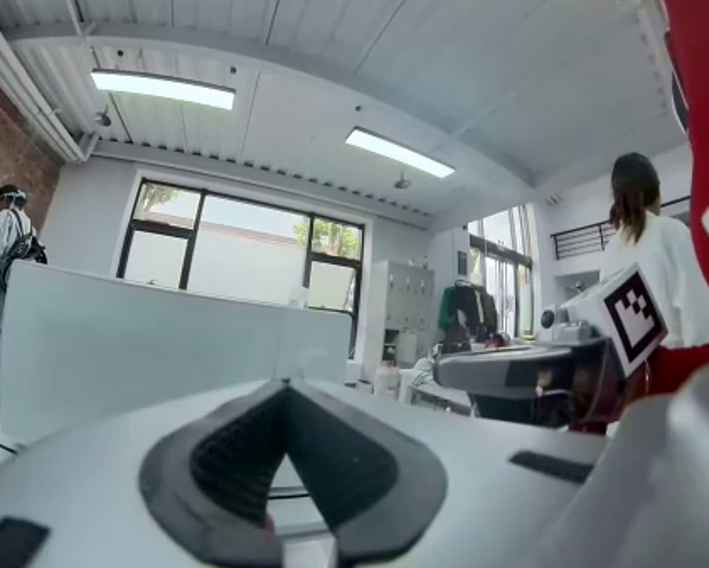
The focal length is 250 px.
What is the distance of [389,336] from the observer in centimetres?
356.9

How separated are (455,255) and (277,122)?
4.080m

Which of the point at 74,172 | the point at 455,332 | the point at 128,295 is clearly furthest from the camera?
the point at 455,332

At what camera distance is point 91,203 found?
1.915 meters

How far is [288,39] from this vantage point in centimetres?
129.7

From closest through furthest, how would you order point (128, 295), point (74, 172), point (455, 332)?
point (128, 295) → point (74, 172) → point (455, 332)

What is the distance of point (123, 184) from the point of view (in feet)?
7.036

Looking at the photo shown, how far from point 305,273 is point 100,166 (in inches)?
127.74

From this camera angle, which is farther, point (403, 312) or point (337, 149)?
point (403, 312)

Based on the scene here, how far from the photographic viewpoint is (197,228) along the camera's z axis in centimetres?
285.4

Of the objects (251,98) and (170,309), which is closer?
(170,309)

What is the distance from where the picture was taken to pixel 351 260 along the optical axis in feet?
13.324

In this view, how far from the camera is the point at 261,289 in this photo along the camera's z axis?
3.298 metres

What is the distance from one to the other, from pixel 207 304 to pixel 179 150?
3405 millimetres

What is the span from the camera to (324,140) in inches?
99.51

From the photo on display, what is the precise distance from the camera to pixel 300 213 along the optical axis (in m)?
3.649

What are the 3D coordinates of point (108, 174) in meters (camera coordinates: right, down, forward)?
(-2.993, -1.360, 2.022)

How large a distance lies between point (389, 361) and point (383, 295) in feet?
2.923

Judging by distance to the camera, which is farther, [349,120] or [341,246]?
[341,246]

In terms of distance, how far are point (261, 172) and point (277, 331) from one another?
3313 mm

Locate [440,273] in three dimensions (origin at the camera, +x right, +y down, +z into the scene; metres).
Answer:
(1.577, -0.170, 4.772)

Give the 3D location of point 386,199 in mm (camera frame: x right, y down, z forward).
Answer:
(541, -1323, 4001)

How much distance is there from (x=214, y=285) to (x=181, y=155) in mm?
1786
